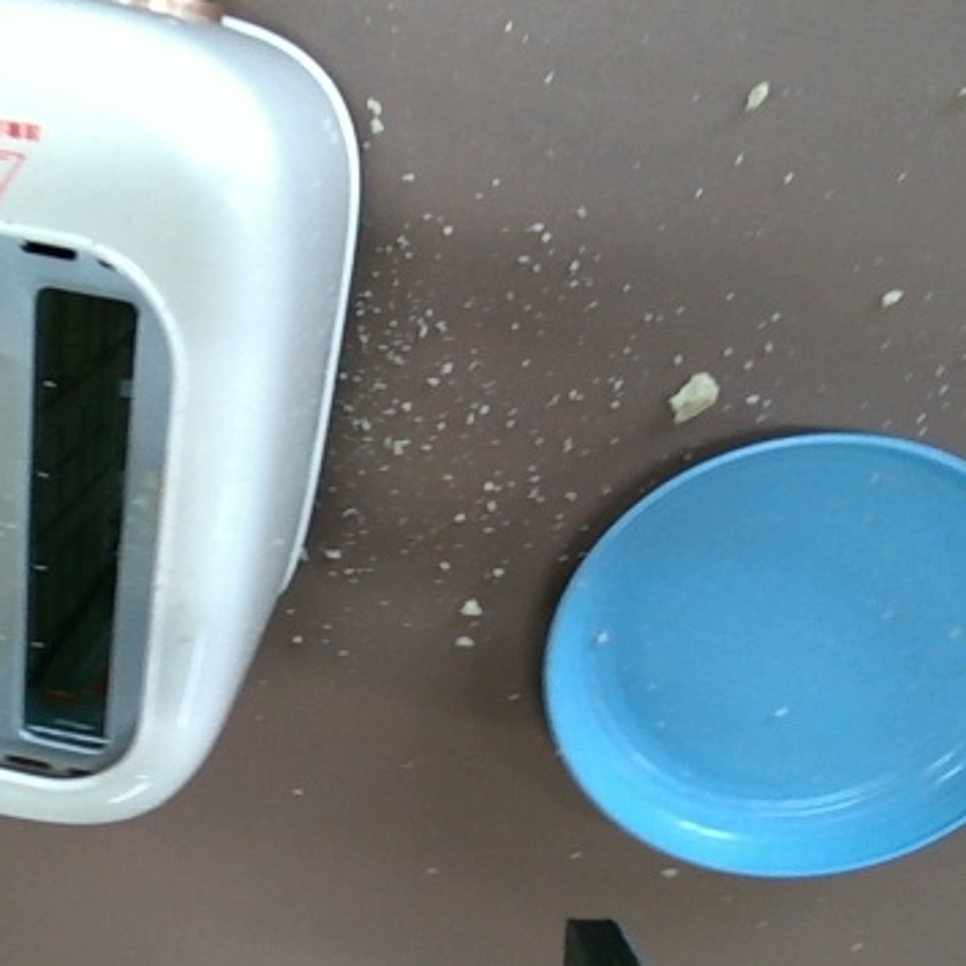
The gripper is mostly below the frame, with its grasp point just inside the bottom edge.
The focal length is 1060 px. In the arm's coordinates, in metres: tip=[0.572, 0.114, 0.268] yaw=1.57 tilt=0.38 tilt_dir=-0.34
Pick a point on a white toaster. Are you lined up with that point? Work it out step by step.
White toaster: at (213, 210)
Going straight down, the gripper lands at: (392, 406)
Error right in the image ~ -0.029 m
Error up in the image ~ 0.094 m
Image right, in the arm's axes = (cos(yaw), sin(yaw)) = (cos(1.57), sin(1.57)) = (0.001, 1.000)
Image up, in the arm's axes = (-sin(yaw), cos(yaw)) = (-1.000, 0.001)
Move = error right * image right + error up * image up = -0.029 * (0.001, 1.000) + 0.094 * (-1.000, 0.001) = (-0.094, -0.029) m
New position = tip + move = (0.572, 0.114) + (-0.094, -0.029) = (0.478, 0.085) m
Distance to move = sqrt((-0.094)**2 + (-0.029)**2) = 0.098 m
Lined up (within 0.02 m)? 0.098 >= 0.02, so no
